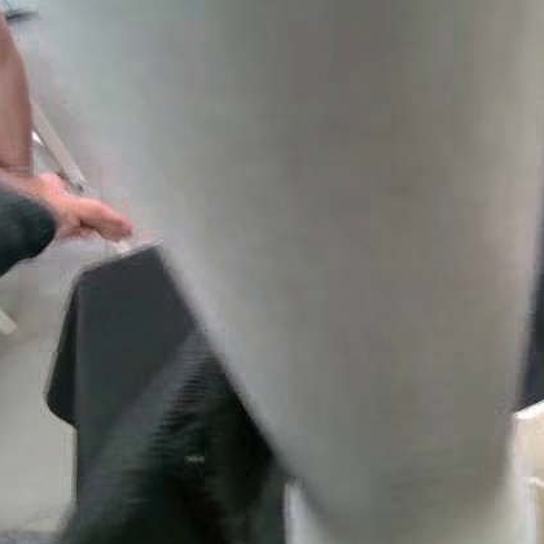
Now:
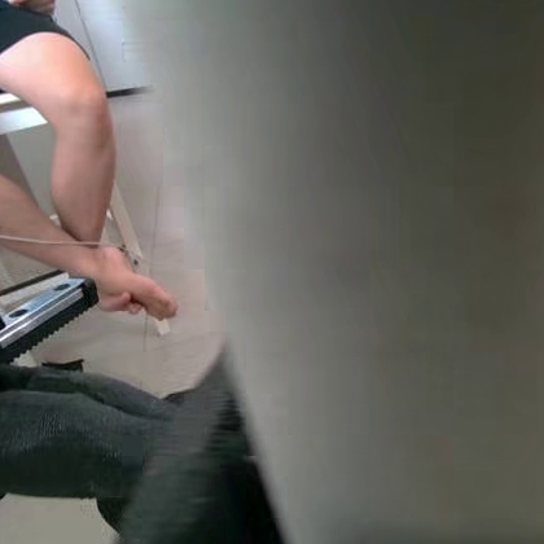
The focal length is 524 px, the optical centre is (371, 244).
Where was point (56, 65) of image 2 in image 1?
out of view
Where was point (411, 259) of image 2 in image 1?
out of view
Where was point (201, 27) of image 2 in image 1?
out of view
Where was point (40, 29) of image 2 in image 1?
out of view
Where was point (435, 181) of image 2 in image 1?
out of view
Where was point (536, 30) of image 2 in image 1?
out of view
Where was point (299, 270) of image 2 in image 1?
out of view
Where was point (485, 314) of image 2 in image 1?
out of view
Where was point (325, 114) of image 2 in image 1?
out of view
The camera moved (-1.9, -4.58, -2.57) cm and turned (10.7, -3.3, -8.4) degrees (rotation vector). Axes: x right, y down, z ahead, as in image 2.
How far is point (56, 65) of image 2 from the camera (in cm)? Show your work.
In image 1: out of view, so can't triangulate
Depth ≈ 97.6 cm
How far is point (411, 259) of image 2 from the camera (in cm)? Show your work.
In image 1: out of view, so can't triangulate
Depth ≈ 5.0 cm
